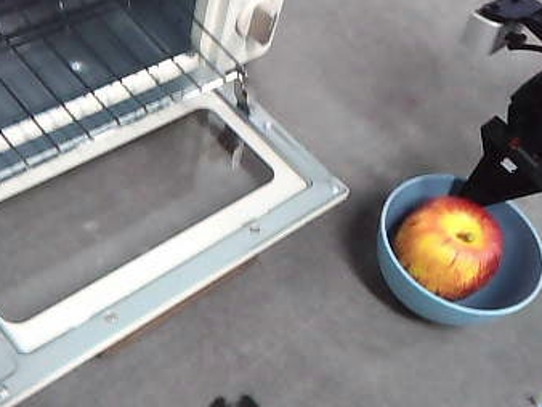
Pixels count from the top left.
Input: Quick check: width of the apple?
[a] 25.4cm [b] 13.2cm [c] 3.6cm [d] 6.9cm
Output: d
Input: camera to the blue bowl distance pls
[a] 52.7cm [b] 110.7cm
Output: a
Input: I'd like the distance from the camera to the apple.
[a] 50.4cm [b] 29.9cm
Output: a
